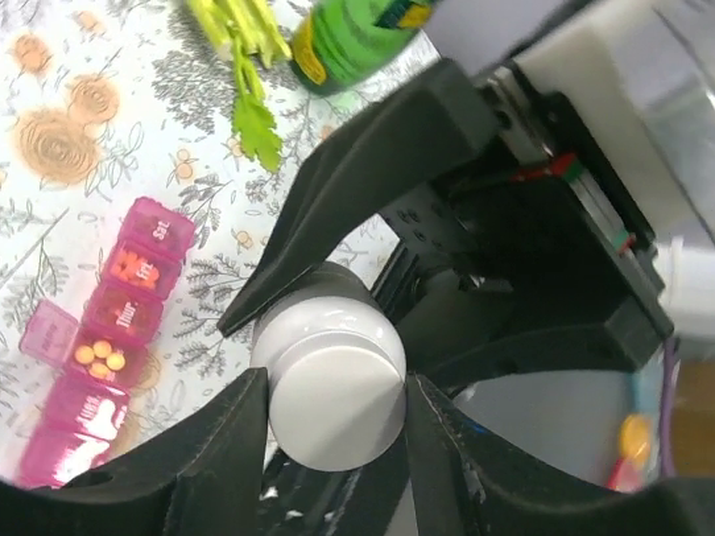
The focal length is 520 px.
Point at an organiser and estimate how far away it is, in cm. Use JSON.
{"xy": [98, 350], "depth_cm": 30.4}
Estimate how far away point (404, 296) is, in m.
0.463
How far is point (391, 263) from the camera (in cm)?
46.7
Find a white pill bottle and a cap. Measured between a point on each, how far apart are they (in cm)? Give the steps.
White pill bottle: at (330, 350), depth ≈ 13.7 cm
Cap: at (335, 386), depth ≈ 14.0 cm
Gap in the image plane ≈ 1.0 cm
Depth gap = 14.0 - 13.7 = 0.3 cm
Straight-line distance = √(gap in the image plane² + depth gap²) = √(1.0² + 0.3²) = 1.0 cm
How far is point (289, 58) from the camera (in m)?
0.392
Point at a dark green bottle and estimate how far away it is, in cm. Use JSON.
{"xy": [347, 38], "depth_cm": 37.1}
